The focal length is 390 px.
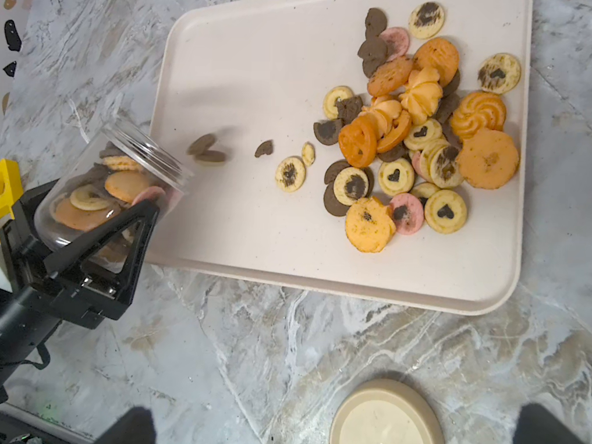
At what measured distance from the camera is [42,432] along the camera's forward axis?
47.5 centimetres

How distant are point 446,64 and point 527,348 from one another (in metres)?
0.205

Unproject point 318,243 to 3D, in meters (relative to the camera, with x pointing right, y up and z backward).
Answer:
(0.021, -0.017, -0.342)

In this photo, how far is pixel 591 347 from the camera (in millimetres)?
237

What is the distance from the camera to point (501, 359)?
0.262m

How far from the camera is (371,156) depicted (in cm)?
30.5

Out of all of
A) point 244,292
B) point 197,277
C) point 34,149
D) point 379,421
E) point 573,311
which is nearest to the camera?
point 573,311

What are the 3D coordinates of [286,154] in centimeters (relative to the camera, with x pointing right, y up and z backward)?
(-0.7, 6.0, -37.1)

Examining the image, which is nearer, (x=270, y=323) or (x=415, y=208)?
(x=415, y=208)

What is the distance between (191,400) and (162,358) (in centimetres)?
5.2

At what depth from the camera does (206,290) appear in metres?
0.398

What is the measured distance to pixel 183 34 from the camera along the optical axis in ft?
1.522

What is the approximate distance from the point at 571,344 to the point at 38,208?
0.401 meters

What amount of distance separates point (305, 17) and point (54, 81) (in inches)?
15.83

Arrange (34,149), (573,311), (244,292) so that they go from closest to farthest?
(573,311) → (244,292) → (34,149)

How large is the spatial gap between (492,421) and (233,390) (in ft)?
0.714

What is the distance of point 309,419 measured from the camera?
0.326m

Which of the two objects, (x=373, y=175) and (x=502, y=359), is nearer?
(x=502, y=359)

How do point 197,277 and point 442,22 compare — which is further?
point 197,277

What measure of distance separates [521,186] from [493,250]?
0.153 feet

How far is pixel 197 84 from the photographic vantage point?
1.447 feet

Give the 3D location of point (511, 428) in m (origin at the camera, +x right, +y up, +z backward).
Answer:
(0.145, -0.129, -0.254)

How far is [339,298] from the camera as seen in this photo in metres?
0.328
